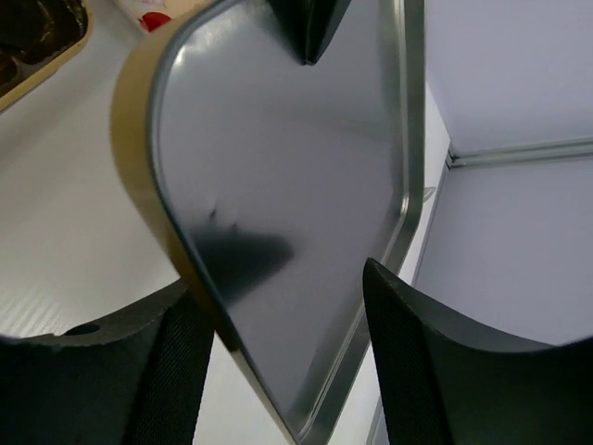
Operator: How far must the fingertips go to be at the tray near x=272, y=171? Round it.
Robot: roughly 5 cm
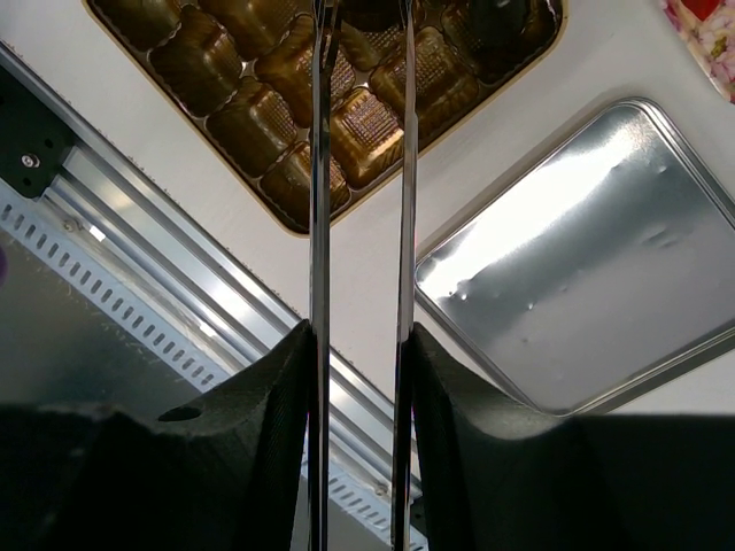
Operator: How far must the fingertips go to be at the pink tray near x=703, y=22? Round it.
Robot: roughly 24 cm
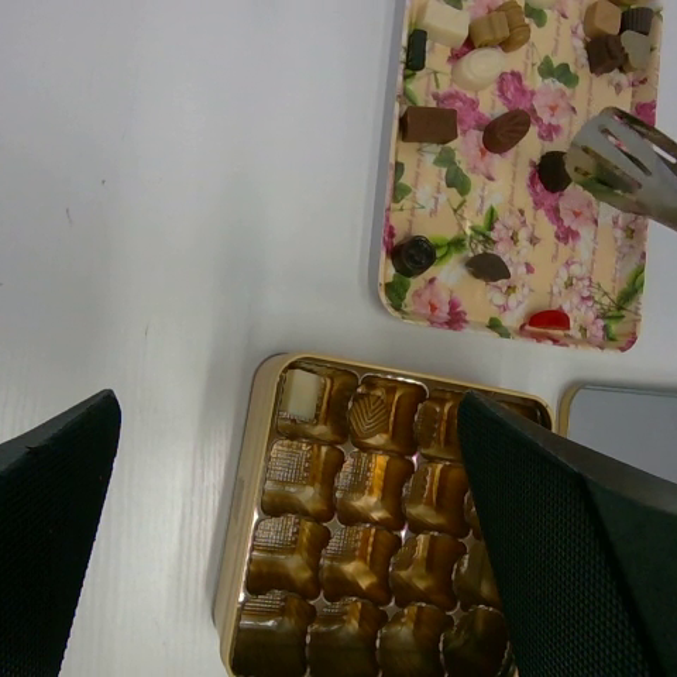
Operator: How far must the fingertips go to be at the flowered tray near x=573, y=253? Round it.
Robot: roughly 34 cm
